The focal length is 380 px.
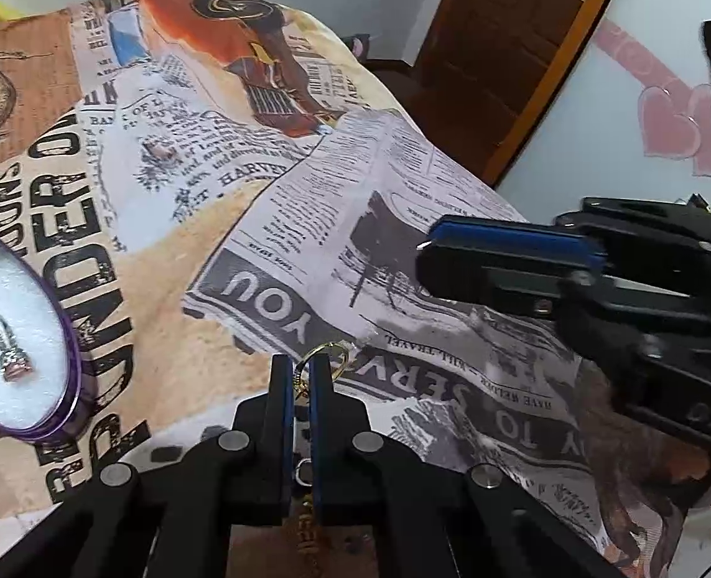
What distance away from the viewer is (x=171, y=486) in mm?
66

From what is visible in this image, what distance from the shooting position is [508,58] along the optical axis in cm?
149.6

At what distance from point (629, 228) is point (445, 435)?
10.8 cm

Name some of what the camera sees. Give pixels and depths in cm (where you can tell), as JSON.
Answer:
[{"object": "gold chain", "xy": [312, 547]}, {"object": "wooden door", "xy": [519, 13], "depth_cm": 133.8}]

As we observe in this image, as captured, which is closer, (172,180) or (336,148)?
(172,180)

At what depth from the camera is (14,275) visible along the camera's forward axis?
0.124 meters

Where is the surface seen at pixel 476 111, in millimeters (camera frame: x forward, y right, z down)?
(1755, 651, -894)

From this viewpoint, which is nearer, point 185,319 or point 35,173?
point 185,319

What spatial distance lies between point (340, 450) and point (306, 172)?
19.9cm

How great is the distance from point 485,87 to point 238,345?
1.963 meters

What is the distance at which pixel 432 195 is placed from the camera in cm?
29.5

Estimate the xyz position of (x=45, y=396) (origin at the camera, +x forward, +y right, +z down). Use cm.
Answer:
(11.0, -12.0, 4.5)

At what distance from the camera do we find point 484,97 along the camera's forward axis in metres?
1.685

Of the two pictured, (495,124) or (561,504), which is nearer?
(561,504)

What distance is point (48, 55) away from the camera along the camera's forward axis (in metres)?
0.324

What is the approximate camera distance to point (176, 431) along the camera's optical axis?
11.8 cm

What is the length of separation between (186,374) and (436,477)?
101 mm

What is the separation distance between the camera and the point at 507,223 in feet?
0.379
